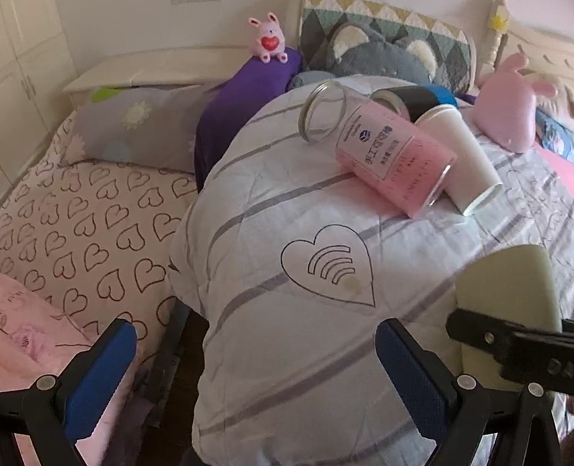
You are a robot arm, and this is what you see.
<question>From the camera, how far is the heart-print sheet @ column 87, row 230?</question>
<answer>Approx. 704 mm.</answer>
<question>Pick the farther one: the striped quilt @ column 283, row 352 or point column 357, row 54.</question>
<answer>Point column 357, row 54.</answer>
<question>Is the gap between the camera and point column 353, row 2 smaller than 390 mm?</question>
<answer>No.</answer>
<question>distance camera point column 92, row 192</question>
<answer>Approx. 793 mm.</answer>
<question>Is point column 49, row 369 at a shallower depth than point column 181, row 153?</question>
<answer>Yes.</answer>
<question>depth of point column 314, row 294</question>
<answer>Approx. 181 mm.</answer>
